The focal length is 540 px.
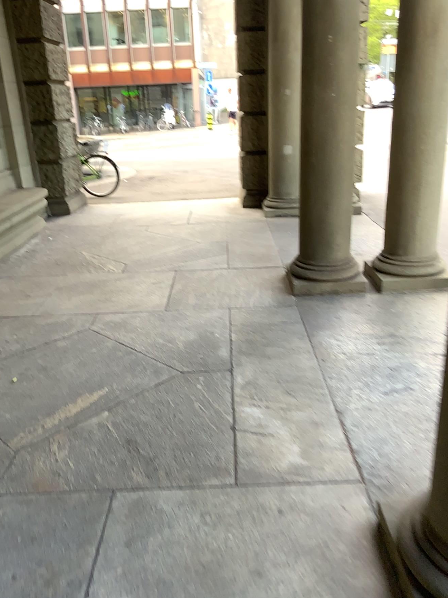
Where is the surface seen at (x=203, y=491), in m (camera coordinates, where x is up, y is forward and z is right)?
(-0.77, 2.16, -0.08)

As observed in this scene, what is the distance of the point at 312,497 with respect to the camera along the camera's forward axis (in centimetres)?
210

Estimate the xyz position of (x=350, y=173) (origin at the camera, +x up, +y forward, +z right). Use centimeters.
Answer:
(94, 404, 95)

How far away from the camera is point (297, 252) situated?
4359 mm

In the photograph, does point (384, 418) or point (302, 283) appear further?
point (302, 283)

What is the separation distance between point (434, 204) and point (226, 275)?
1.76 m

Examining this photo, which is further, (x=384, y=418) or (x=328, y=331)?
(x=328, y=331)

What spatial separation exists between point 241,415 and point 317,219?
1.97 meters

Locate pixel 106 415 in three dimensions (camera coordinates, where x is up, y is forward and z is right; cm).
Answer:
(-58, 271, -58)

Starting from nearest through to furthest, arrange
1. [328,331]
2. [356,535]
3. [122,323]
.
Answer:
[356,535], [328,331], [122,323]

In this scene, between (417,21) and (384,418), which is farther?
(417,21)

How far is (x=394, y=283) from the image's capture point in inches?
167

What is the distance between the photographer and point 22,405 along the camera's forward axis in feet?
9.30

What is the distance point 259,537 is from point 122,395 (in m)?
1.23

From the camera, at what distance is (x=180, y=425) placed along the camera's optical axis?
2.61 m

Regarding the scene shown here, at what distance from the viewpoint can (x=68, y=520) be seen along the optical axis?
2034 millimetres

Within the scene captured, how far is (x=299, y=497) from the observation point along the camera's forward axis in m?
2.11

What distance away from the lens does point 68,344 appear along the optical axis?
3.52m

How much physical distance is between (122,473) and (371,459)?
105cm

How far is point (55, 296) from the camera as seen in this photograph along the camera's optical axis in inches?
173

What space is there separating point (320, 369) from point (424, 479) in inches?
40.8

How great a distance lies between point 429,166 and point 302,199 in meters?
0.95

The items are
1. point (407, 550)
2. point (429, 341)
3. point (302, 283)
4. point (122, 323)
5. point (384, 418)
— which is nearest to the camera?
point (407, 550)
